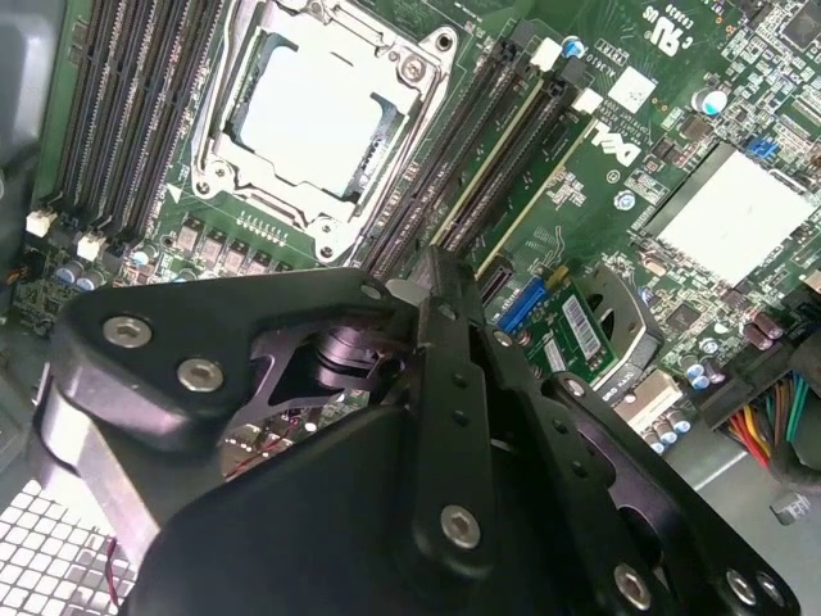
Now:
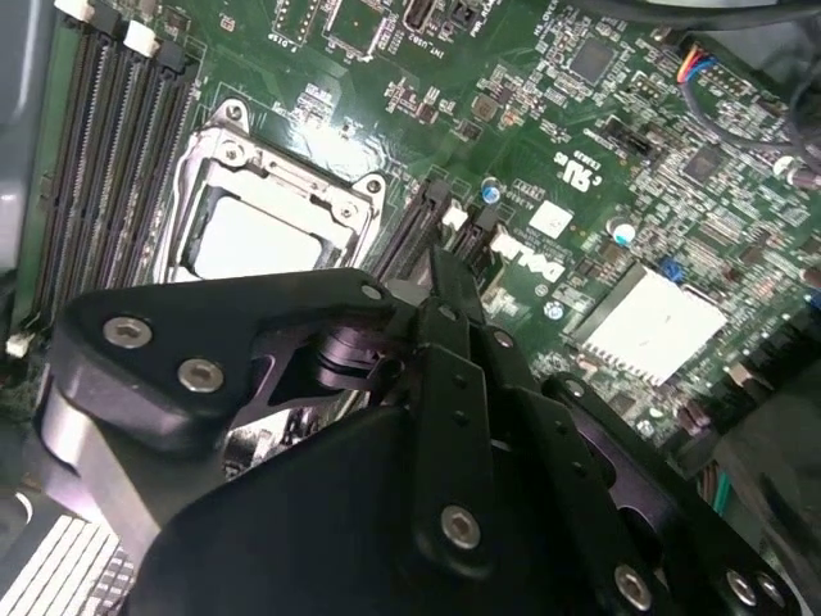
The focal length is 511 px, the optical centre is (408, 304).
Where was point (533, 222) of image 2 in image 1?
[612, 93]
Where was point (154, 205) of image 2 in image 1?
[199, 61]
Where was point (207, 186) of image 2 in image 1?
[261, 33]
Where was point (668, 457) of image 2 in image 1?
[733, 377]
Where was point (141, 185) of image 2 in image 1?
[186, 35]
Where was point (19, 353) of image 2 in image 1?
[40, 232]
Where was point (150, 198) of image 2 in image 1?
[195, 51]
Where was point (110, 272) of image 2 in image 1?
[144, 145]
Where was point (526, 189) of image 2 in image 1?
[609, 51]
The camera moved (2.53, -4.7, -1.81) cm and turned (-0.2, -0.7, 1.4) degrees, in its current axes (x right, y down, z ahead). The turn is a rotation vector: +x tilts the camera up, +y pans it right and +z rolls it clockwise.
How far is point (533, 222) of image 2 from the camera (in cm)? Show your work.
Same point in image 1: (612, 93)
Lens distortion: small
Without the rotation = (612, 93) rotated by (0.2, 0.7, -1.4) degrees = (614, 85)
Parallax in y = 85 - 222 = -137 px
Pixels from centre = 85 - 304 = -219 px
Depth = (focal length × move down - pixels from centre × move ahead) / parallax = (511 × (-4.7) - (-219) × (-1.81)) / (-137) = (-2401.7 - 396.39) / (-137) = -2798.09 / (-137) = 20.4 cm
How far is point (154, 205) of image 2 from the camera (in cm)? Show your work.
Same point in image 1: (199, 61)
Lens distortion: small
Without the rotation = (199, 61) rotated by (0.2, 0.7, -1.4) degrees = (200, 65)
Parallax in y = 65 - 205 = -140 px
Pixels from centre = 65 - 304 = -239 px
Depth = (focal length × move down - pixels from centre × move ahead) / parallax = (511 × (-4.7) - (-239) × (-1.81)) / (-140) = (-2401.7 - 432.59) / (-140) = -2834.29 / (-140) = 20.2 cm
